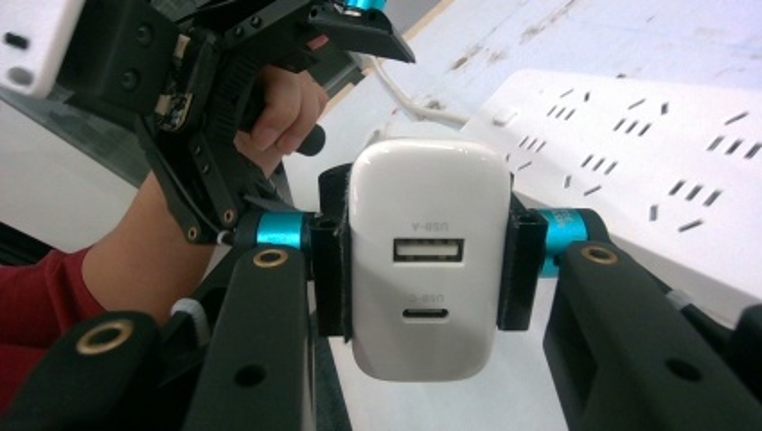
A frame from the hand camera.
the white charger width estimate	3.4 centimeters
